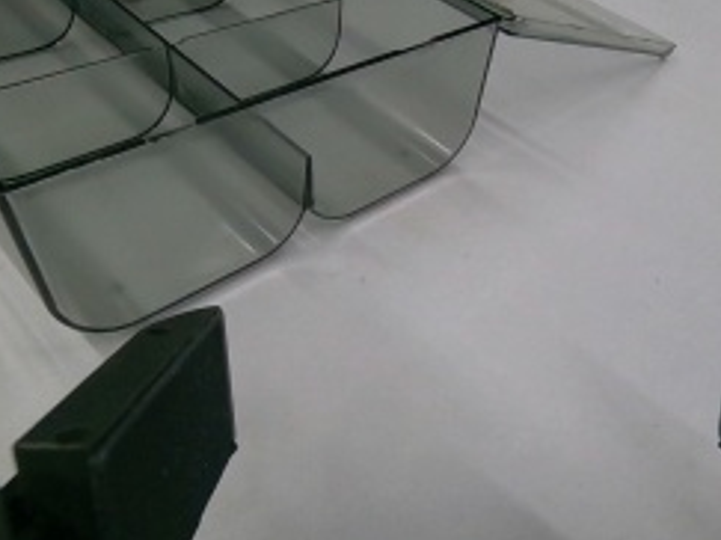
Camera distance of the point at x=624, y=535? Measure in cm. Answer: Looks like 11.8 centimeters.
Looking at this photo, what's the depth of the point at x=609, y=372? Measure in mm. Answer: Looks like 145 millimeters.
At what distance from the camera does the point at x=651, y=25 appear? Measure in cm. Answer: Roughly 27.7 centimeters from the viewpoint.
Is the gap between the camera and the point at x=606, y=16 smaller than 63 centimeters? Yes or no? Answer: Yes
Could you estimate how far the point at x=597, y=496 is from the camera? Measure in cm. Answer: It's 12.3 centimeters away.
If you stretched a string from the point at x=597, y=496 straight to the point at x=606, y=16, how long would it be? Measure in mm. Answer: Roughly 230 millimeters.
